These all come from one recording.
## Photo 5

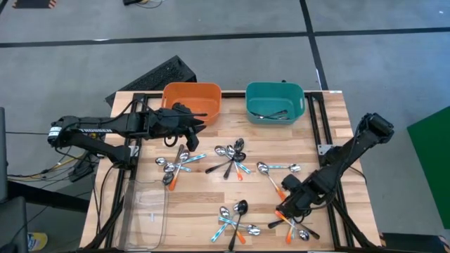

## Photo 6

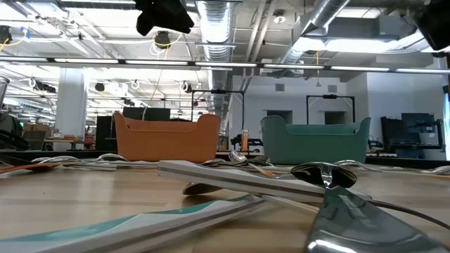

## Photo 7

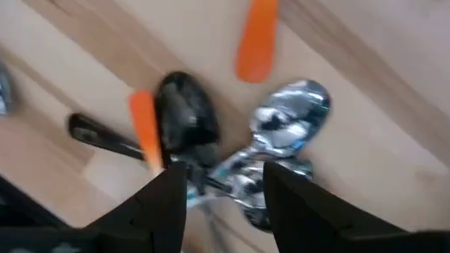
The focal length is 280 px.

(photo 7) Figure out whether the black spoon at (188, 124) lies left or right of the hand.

Left

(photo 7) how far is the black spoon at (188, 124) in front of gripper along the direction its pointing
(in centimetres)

Roughly 6.6cm

